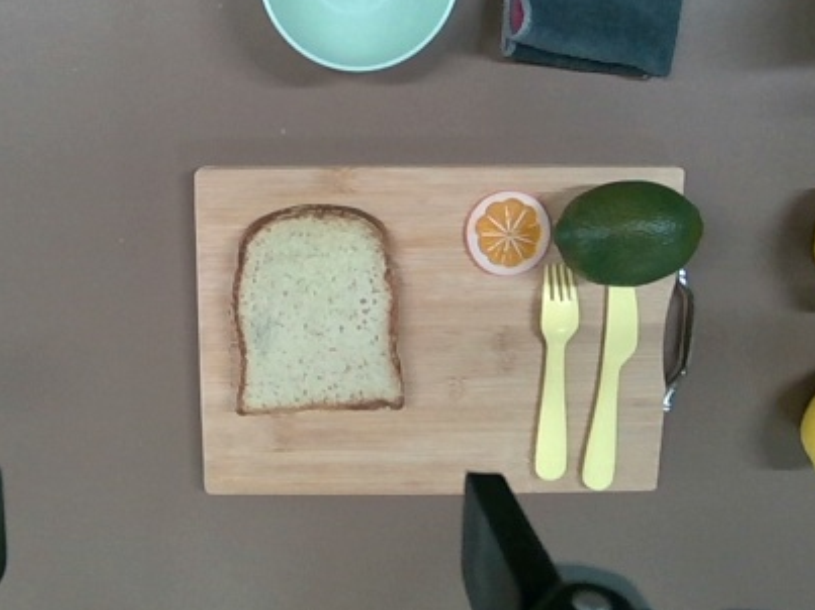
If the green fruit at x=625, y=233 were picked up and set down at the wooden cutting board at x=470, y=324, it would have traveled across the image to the left.
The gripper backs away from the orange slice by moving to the left.
